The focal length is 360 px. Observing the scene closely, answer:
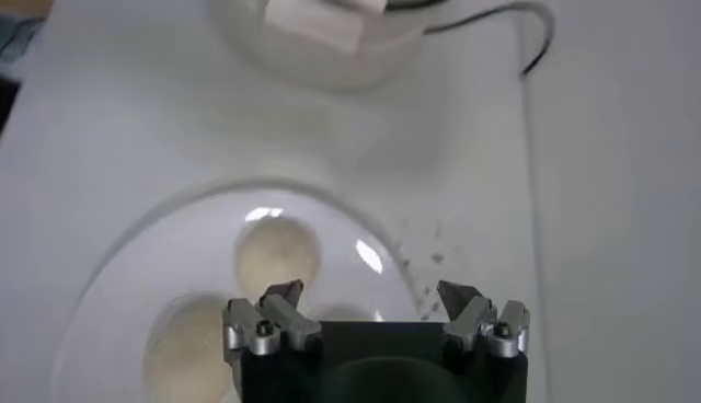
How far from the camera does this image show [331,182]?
38.5 centimetres

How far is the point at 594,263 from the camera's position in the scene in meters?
0.41

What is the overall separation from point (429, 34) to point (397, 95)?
0.347ft

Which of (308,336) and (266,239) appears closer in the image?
(308,336)

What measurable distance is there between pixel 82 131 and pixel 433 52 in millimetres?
401

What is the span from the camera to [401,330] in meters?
0.16

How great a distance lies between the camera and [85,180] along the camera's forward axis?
13.04 inches

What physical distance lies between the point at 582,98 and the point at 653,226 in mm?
196

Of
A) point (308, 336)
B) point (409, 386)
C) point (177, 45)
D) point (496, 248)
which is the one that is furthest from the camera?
point (496, 248)

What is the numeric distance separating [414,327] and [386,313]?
225mm

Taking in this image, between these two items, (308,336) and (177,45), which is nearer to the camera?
(308,336)

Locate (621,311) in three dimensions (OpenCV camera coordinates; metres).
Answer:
(0.277, 0.112, 0.368)

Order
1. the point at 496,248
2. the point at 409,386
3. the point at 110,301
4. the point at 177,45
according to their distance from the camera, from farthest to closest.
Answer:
the point at 496,248, the point at 177,45, the point at 110,301, the point at 409,386

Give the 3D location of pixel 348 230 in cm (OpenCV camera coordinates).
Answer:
(-0.6, 2.9, 37.7)

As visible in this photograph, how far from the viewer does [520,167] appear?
461mm

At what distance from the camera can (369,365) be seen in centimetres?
13.3

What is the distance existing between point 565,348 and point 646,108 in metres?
0.28

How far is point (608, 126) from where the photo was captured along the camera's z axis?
0.42 m

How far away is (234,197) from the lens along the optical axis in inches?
13.65

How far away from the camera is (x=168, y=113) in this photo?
0.36 meters

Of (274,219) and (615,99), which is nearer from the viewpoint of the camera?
(274,219)

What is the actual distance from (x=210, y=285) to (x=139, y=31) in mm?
274

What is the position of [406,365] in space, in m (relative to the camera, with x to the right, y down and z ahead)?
(0.019, 0.060, 0.133)
